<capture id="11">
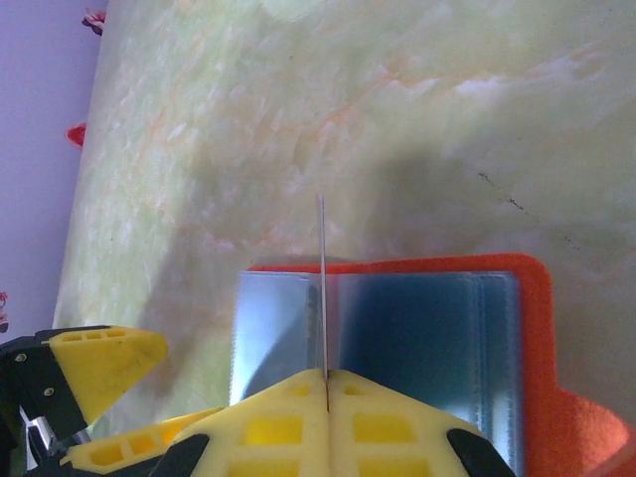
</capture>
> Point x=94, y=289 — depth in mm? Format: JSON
{"value_mm": 391}
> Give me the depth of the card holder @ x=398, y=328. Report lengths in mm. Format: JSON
{"value_mm": 111}
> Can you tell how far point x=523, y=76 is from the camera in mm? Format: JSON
{"value_mm": 116}
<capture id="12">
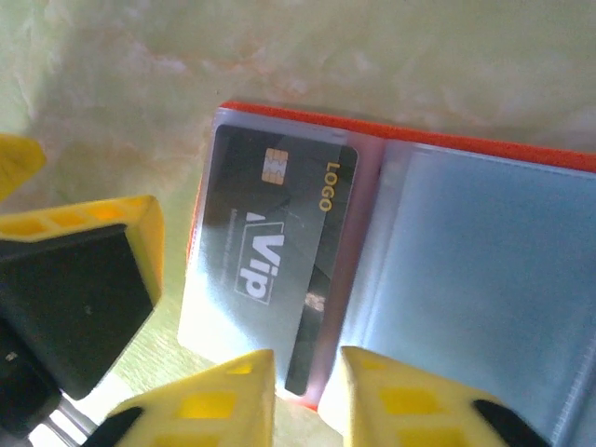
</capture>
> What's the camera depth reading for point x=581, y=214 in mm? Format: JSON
{"value_mm": 84}
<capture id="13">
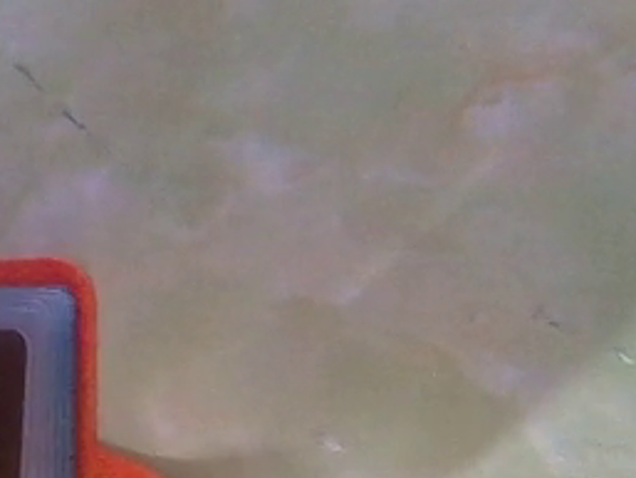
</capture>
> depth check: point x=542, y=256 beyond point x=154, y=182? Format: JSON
{"value": false}
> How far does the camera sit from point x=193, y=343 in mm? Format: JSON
{"value_mm": 143}
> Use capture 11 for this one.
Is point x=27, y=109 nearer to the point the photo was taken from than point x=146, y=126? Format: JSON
{"value": false}
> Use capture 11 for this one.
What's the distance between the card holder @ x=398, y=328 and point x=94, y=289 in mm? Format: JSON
{"value_mm": 379}
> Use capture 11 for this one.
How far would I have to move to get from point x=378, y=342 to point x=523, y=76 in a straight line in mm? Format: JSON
{"value_mm": 91}
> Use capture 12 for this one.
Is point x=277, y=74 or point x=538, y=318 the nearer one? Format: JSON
{"value": "point x=538, y=318"}
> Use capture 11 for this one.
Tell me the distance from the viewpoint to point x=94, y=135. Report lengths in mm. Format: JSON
{"value_mm": 473}
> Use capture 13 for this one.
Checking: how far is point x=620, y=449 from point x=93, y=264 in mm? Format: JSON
{"value_mm": 81}
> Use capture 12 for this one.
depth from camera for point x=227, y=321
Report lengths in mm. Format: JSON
{"value_mm": 137}
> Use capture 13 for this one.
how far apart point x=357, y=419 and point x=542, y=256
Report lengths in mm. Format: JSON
{"value_mm": 32}
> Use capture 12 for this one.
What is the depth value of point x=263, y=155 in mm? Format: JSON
{"value_mm": 123}
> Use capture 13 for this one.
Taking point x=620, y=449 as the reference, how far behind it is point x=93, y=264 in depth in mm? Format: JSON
{"value_mm": 30}
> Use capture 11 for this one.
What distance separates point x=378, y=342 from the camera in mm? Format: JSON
{"value_mm": 116}
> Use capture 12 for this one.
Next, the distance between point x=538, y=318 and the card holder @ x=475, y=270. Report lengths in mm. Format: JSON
{"value_mm": 19}
